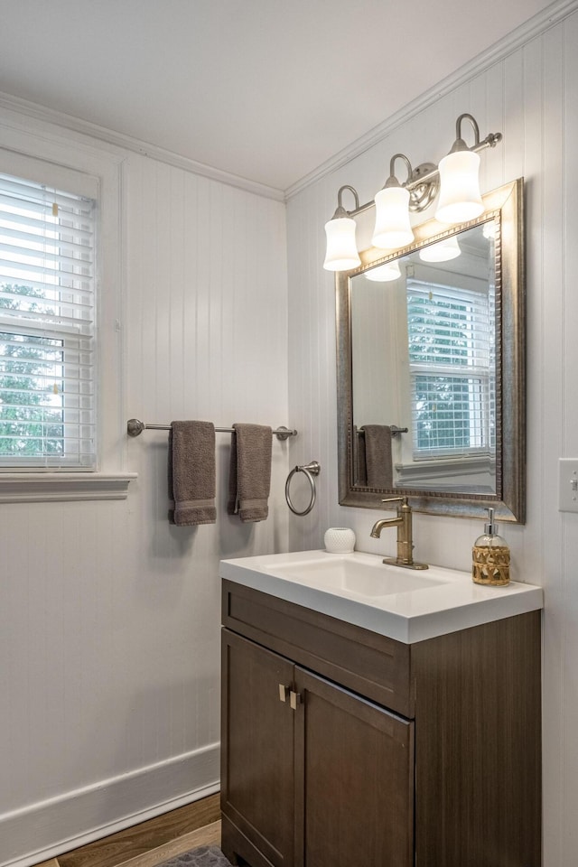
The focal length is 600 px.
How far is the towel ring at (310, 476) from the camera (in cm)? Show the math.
Edge pixels: (310, 462), (302, 517)
Physical size: about 20.9 cm
Size in pixels = sqrt((310 - 302)^2 + (517 - 462)^2) = 56 px
Depth = focal length * physical size / size in pixels = 600 * 20.9 / 56 = 223.9 cm
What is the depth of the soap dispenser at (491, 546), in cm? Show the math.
Edge pixels: (491, 507), (491, 585)
Physical size: about 19.5 cm
Size in pixels = 585 - 507 = 78 px
Depth = focal length * physical size / size in pixels = 600 * 19.5 / 78 = 150.0 cm
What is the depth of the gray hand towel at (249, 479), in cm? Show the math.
Edge pixels: (252, 424), (247, 522)
Physical size: about 36.1 cm
Size in pixels = sqrt((252 - 247)^2 + (522 - 424)^2) = 98 px
Depth = focal length * physical size / size in pixels = 600 * 36.1 / 98 = 221.0 cm
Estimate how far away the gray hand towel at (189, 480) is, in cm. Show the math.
Edge pixels: (191, 420), (192, 527)
Physical size: about 36.5 cm
Size in pixels = sqrt((192 - 191)^2 + (527 - 420)^2) = 107 px
Depth = focal length * physical size / size in pixels = 600 * 36.5 / 107 = 204.7 cm
